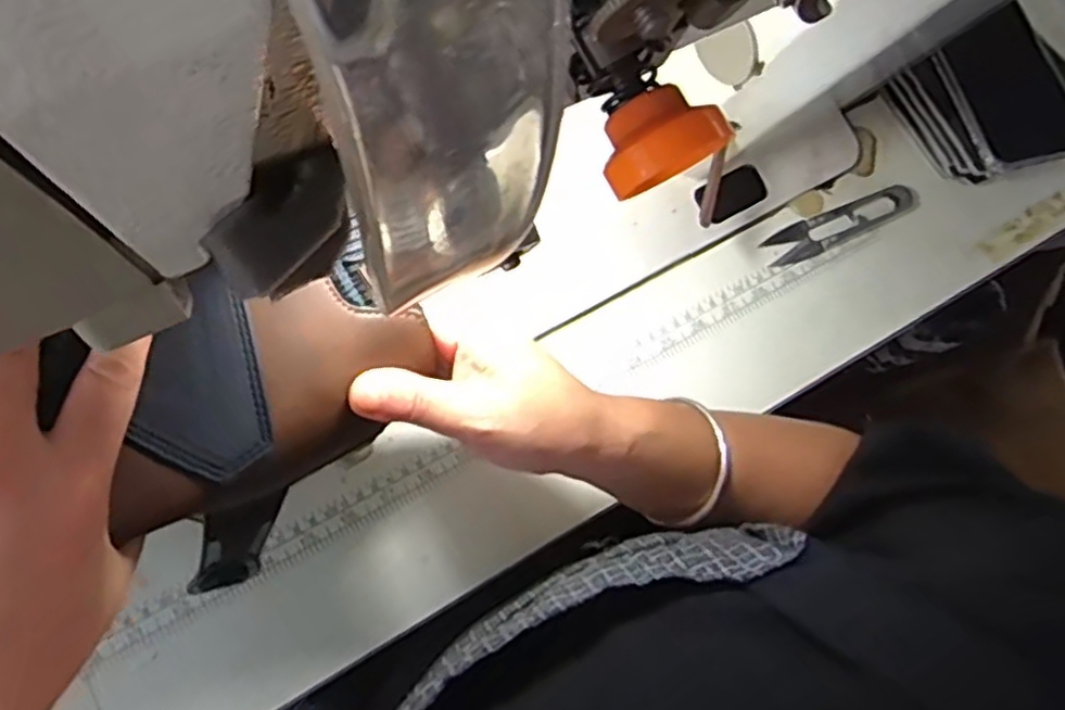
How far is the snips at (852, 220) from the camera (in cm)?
53.6
